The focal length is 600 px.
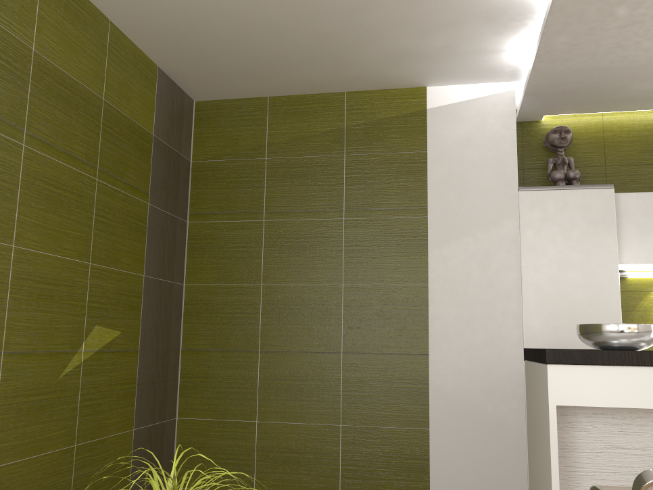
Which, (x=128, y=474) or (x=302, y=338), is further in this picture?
(x=302, y=338)

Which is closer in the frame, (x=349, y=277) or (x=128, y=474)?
(x=128, y=474)

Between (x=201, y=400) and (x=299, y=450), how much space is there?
2.28ft

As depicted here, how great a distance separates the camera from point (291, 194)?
3.85 meters

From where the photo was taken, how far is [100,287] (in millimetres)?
2959

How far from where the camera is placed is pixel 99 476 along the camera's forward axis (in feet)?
9.60

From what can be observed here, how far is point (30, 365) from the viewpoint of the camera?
2455 mm

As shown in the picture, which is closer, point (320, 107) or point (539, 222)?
point (539, 222)

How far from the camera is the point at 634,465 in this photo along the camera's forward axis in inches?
86.7

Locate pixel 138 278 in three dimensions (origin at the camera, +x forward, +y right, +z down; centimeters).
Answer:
(332, -104, 18)

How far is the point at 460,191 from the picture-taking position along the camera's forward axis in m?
3.64

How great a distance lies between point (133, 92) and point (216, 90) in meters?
0.72

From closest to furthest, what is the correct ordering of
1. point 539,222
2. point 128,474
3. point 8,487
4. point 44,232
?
1. point 8,487
2. point 44,232
3. point 128,474
4. point 539,222

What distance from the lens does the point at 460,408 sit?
3.44m

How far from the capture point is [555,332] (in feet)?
11.2

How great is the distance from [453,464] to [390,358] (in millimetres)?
687

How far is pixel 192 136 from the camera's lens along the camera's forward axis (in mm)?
4052

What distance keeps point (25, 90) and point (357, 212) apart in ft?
6.45

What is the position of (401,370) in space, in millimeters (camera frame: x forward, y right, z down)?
(3536, 446, 743)

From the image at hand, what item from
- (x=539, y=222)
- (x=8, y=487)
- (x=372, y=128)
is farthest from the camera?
(x=372, y=128)

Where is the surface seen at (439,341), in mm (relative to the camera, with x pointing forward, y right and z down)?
(3523, 667, 570)

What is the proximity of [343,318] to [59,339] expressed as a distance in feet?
5.34

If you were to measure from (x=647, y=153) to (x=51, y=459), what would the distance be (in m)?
3.85
